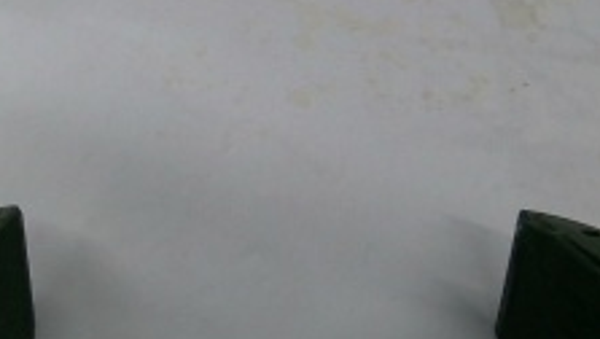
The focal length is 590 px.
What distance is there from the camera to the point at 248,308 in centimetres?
10.0

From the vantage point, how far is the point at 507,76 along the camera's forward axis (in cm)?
13.7

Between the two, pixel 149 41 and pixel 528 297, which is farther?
pixel 149 41

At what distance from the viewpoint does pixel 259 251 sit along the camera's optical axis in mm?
106

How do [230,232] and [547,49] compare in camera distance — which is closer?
[230,232]

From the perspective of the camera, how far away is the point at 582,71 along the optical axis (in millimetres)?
141

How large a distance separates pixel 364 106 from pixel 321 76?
0.012 metres

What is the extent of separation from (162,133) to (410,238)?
52 mm

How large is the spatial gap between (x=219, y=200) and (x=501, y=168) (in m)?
0.057

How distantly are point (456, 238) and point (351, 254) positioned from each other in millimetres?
20

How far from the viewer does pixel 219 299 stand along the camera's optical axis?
0.328ft

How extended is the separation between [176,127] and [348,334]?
53 millimetres

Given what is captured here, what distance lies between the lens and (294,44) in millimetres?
134

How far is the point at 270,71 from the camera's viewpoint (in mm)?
129

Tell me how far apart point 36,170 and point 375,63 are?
0.076m

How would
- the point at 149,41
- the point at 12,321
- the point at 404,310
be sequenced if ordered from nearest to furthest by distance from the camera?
the point at 12,321, the point at 404,310, the point at 149,41

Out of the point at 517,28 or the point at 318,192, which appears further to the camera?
the point at 517,28

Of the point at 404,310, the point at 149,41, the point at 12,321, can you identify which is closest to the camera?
the point at 12,321

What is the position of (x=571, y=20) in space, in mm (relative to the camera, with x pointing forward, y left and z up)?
(150, -62, 34)

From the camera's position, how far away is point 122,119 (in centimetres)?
11.7

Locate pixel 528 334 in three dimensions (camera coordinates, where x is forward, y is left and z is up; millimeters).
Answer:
(87, -32, -24)

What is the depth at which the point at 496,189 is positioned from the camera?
0.121 metres

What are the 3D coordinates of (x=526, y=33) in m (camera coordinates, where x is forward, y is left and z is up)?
(0.145, -0.051, 0.031)
